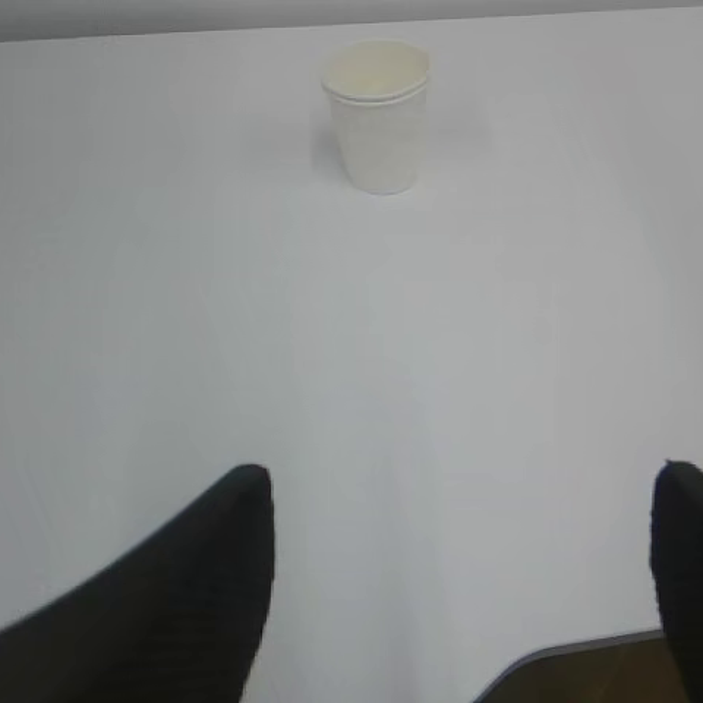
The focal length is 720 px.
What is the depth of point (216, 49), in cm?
63.9
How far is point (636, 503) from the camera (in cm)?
37.0
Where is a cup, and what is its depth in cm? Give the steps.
Location: (378, 119)
Edge pixels: (375, 41), (375, 194)
Size in pixels = 194 − 41 = 153 px
True size ≈ 10.3 cm
Depth = focal length × true size / size in pixels = 720 × 10.3 / 153 = 48.5 cm
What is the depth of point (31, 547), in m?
0.349
